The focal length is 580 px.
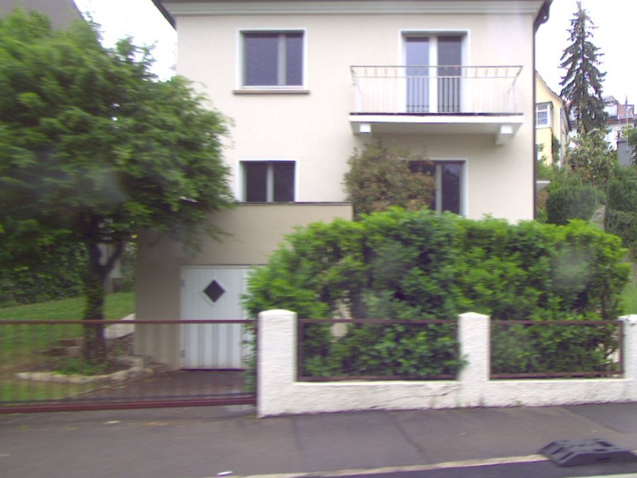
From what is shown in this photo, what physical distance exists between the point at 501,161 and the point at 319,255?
759 cm

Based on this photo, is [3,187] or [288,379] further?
[3,187]

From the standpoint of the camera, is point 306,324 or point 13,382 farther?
point 13,382

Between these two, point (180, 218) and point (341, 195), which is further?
point (341, 195)

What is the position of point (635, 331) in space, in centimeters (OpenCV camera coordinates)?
(418, 117, 722)

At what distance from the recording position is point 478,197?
1364 centimetres

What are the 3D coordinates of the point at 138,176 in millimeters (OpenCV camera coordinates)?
(-2801, -935, 9740)

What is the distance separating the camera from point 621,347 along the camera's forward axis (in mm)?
7309

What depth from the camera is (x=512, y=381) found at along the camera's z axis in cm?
696

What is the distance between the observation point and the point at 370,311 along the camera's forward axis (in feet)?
23.3

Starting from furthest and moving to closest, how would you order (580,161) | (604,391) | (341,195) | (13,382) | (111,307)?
(580,161) > (111,307) > (341,195) > (13,382) > (604,391)

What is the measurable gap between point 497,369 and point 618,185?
75.7ft

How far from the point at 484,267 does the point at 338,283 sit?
199 centimetres

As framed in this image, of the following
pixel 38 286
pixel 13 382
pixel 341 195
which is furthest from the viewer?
pixel 38 286

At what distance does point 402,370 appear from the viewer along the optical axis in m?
6.87

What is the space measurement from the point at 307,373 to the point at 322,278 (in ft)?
4.25

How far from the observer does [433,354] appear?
7.07m

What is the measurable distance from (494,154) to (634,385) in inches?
297

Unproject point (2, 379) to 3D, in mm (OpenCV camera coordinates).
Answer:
(-4638, 2018, 9207)

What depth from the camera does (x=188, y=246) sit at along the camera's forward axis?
11153mm

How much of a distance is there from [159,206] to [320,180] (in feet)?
16.5

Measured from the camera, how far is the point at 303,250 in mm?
7023

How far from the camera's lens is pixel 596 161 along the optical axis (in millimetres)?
47450
